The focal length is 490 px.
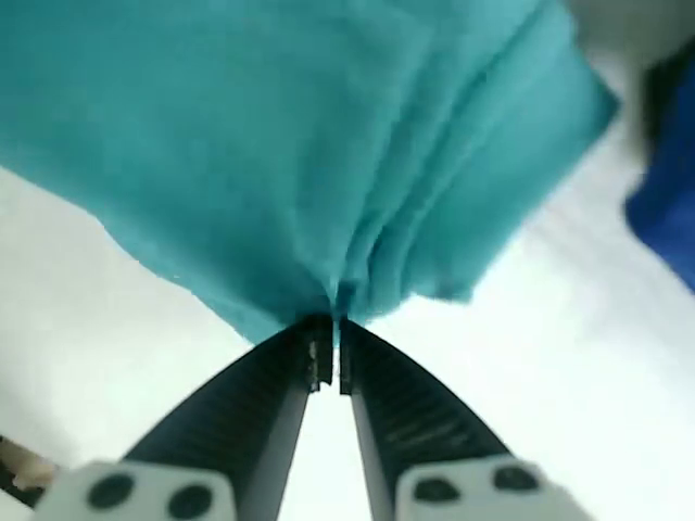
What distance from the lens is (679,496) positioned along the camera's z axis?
17.6 centimetres

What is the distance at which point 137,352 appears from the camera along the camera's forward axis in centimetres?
16.7

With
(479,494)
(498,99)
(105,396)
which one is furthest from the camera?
(105,396)

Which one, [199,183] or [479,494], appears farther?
[199,183]

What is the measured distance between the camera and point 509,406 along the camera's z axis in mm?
163

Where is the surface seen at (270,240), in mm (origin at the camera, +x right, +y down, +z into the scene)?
(-24, -6, 135)

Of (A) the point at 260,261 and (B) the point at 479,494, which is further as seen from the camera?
(A) the point at 260,261

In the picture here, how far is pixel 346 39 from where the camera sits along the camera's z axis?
0.356ft

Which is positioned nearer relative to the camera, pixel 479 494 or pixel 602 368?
pixel 479 494

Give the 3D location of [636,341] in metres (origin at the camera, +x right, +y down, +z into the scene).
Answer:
(0.083, 0.024, 0.146)

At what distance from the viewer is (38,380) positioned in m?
0.18

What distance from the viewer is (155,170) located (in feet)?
0.43

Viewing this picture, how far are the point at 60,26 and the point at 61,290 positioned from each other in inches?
3.20

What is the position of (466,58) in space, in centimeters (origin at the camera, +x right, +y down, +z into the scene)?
(2.4, -4.4, 10.7)

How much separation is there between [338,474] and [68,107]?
0.15m

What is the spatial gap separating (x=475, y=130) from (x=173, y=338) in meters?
0.12

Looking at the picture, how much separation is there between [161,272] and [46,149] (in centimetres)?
4.4

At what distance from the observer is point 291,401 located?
106 mm

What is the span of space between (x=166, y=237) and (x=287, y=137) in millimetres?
45

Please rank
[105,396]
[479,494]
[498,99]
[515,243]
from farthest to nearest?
[105,396] → [515,243] → [498,99] → [479,494]

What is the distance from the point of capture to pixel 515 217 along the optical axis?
12.5cm

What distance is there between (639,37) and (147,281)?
0.479ft

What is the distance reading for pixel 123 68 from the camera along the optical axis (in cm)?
11.8
